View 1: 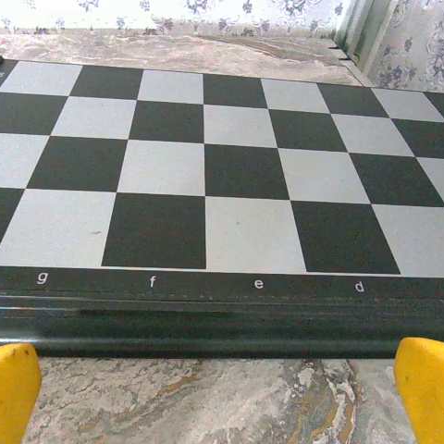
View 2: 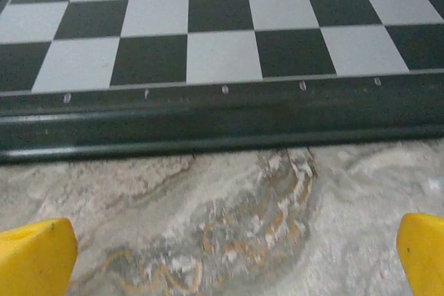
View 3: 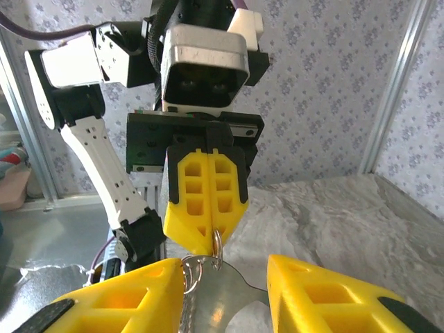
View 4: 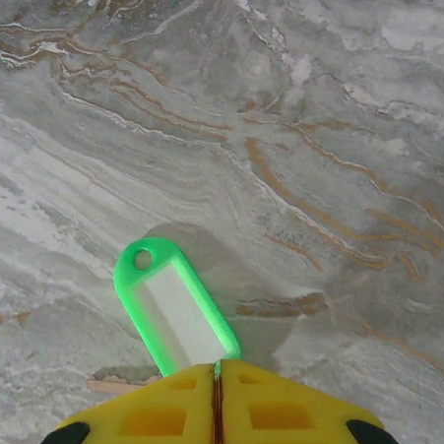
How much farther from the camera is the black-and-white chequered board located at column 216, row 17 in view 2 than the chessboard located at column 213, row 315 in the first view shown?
65 mm

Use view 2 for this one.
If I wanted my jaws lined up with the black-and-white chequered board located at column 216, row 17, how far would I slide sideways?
left 11 mm

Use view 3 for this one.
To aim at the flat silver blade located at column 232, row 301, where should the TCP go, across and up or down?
right 4 mm; down 53 mm

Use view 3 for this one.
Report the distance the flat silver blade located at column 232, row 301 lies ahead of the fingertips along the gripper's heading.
29 mm

